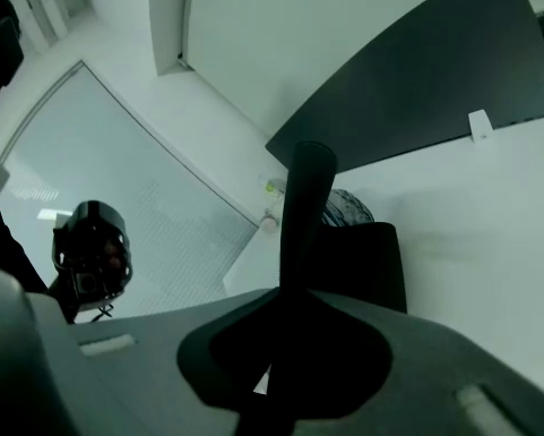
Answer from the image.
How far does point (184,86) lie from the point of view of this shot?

69.2 cm

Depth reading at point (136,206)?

63.5 cm

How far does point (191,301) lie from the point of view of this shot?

70.3 cm

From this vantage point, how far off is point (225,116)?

77.1 cm

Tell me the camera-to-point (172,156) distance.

69.5 cm

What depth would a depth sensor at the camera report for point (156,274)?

65.4 cm

